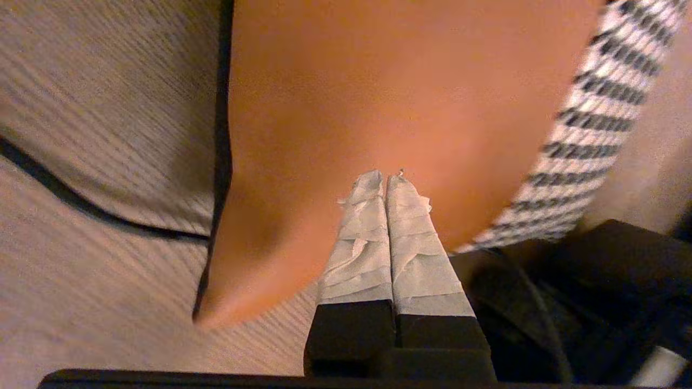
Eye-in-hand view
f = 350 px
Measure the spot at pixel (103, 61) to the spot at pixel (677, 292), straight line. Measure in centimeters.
around 52.7 centimeters
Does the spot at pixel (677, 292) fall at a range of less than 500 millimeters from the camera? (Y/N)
Y
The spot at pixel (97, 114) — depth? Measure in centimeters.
around 21.8 centimeters
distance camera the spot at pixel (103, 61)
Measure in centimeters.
around 21.3 centimeters
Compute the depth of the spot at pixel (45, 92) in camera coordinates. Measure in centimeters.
around 20.2 centimeters
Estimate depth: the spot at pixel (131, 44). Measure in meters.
around 0.215 meters
